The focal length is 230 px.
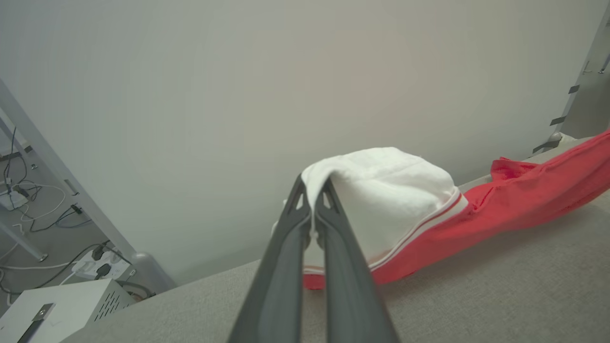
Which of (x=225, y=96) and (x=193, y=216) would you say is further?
(x=193, y=216)

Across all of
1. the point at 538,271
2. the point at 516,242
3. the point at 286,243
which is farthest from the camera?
the point at 516,242

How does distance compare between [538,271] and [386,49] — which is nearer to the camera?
[538,271]

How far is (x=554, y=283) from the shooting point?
0.732 ft

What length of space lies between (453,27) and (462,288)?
43.9cm

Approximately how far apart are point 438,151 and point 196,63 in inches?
21.56

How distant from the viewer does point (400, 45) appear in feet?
1.36

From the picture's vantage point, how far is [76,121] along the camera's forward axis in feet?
1.15

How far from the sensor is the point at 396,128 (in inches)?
19.66

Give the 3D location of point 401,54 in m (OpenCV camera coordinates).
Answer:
(0.174, -0.197, 0.423)

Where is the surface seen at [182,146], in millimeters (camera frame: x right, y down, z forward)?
(-218, -27, 410)

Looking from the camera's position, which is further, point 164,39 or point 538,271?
point 164,39

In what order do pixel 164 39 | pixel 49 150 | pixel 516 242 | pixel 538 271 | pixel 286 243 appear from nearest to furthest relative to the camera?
pixel 286 243 → pixel 538 271 → pixel 516 242 → pixel 164 39 → pixel 49 150

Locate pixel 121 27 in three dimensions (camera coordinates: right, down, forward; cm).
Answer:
(-25.4, -18.5, 30.8)

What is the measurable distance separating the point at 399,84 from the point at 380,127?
0.09 m

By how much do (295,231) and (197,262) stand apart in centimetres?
59.3

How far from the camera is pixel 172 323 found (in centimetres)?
25.9

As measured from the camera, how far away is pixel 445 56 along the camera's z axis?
446 mm

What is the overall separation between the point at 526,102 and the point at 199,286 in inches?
31.81

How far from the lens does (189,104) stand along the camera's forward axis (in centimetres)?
37.9

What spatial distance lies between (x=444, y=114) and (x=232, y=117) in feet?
1.48

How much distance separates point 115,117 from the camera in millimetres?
361

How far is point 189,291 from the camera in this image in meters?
0.30
